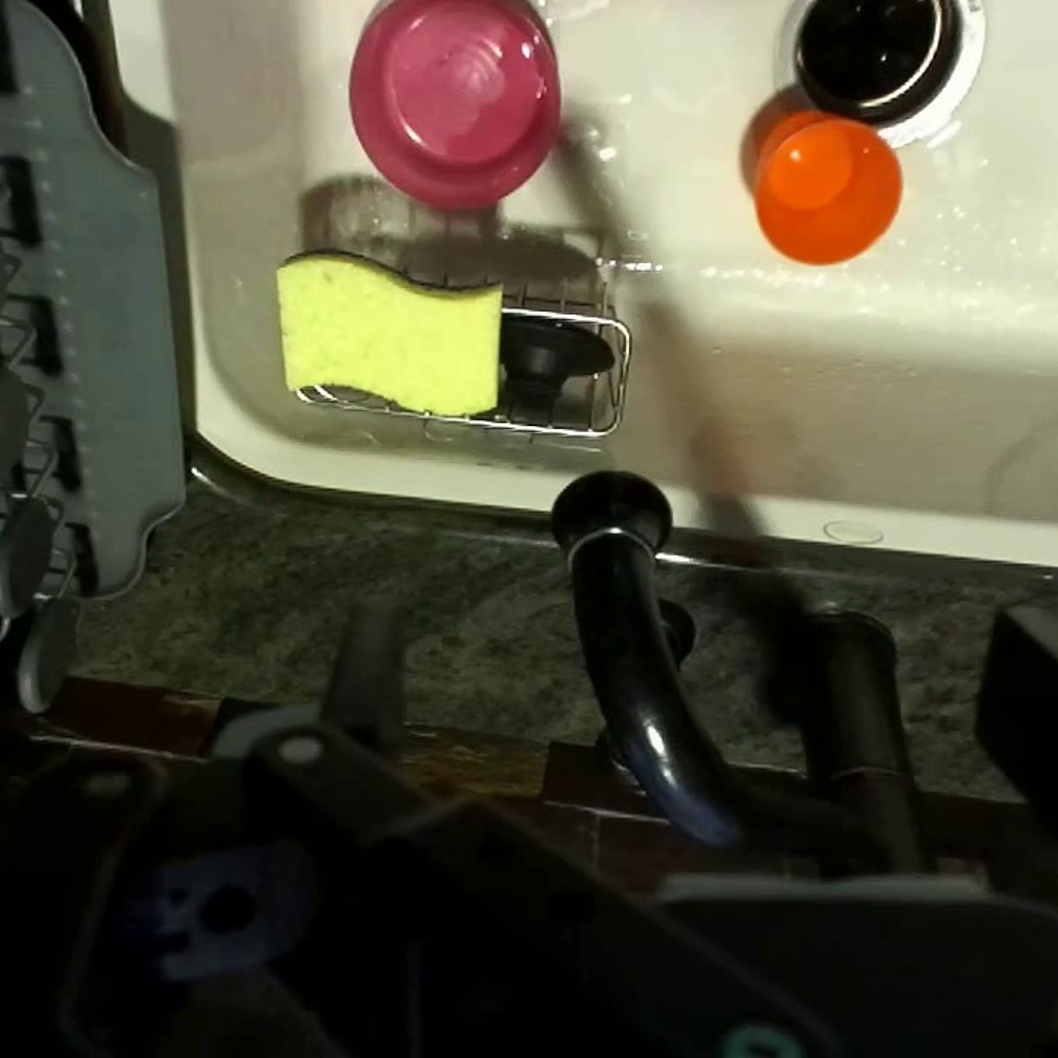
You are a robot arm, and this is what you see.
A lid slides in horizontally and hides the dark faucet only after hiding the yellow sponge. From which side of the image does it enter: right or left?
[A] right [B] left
B
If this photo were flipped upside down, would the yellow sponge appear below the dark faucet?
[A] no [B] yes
B
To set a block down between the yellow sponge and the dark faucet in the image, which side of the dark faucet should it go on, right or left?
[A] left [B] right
A
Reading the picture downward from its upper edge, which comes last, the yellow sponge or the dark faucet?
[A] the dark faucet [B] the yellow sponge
A
